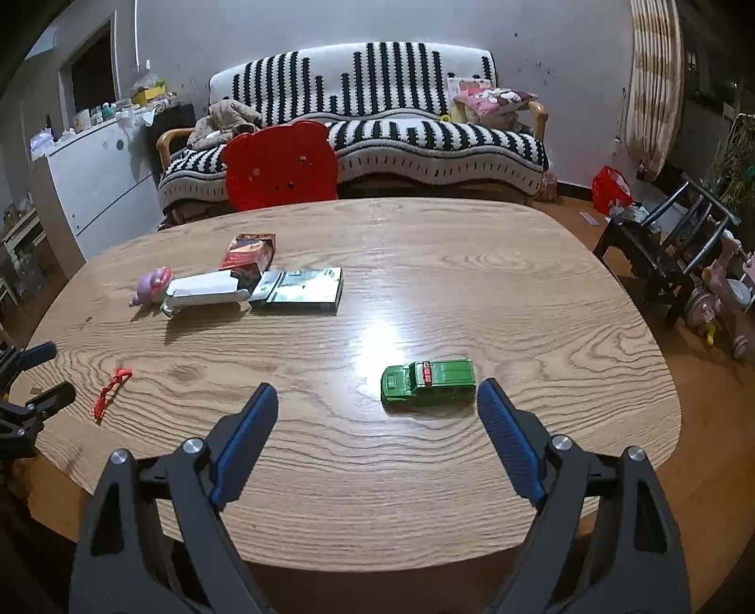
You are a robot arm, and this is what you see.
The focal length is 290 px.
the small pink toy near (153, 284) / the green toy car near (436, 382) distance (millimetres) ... 374
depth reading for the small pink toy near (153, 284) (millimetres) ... 305
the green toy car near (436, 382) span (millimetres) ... 75
